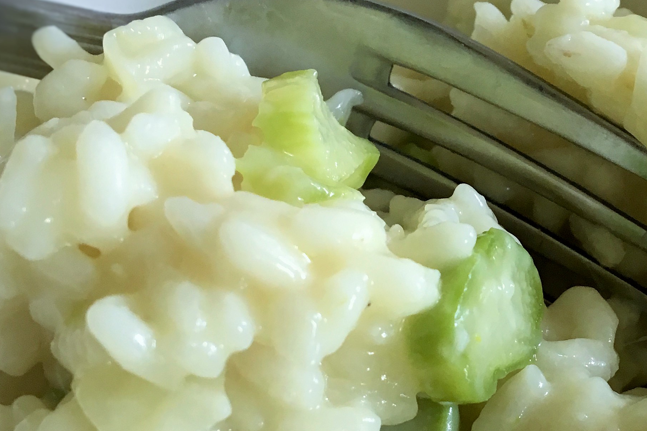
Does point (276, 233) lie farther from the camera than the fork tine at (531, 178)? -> no
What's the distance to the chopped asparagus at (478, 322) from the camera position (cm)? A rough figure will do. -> 18 cm
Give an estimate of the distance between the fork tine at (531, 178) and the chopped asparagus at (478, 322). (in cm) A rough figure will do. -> 3 cm
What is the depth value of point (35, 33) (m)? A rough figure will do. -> 0.20 m
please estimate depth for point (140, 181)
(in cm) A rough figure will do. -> 17 cm
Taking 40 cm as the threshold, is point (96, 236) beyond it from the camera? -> no
